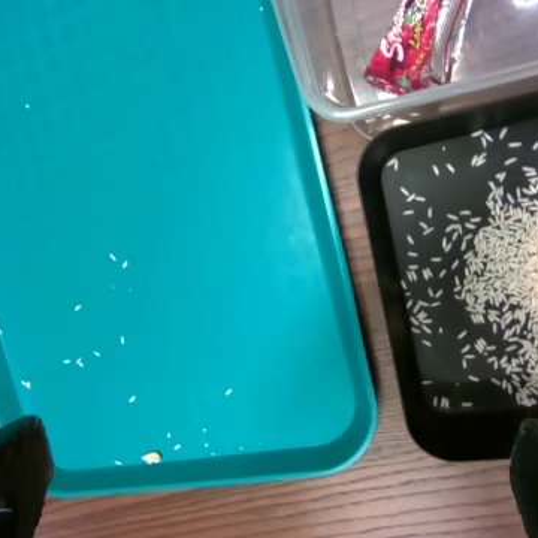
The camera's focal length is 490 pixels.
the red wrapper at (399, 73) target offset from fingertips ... right by 6.5 cm; up by 5.8 cm; forward by 21.1 cm
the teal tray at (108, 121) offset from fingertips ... left by 11.9 cm; up by 2.4 cm; forward by 27.1 cm
